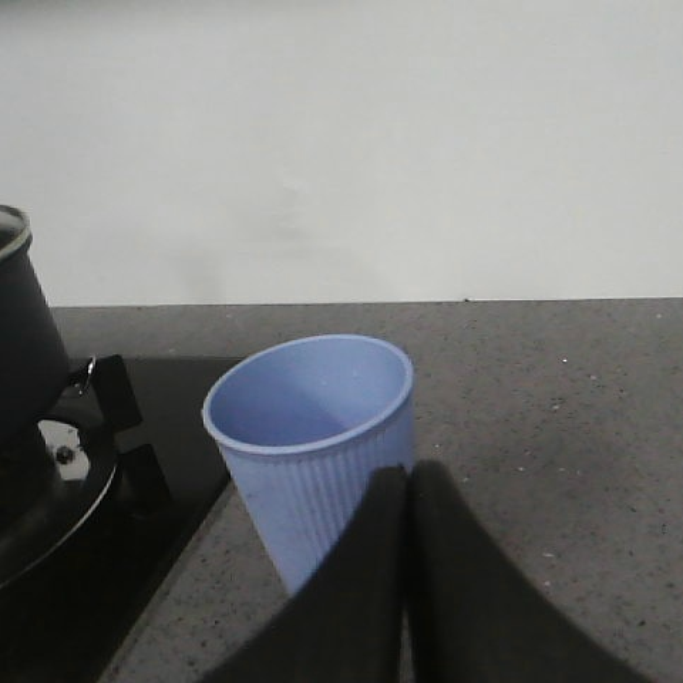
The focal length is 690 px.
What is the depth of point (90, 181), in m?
0.590
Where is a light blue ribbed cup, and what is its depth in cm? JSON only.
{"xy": [312, 413], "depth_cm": 31.7}
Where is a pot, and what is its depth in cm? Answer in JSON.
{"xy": [12, 369], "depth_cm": 33.7}
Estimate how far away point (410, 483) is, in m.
0.105
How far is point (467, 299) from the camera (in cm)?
56.9
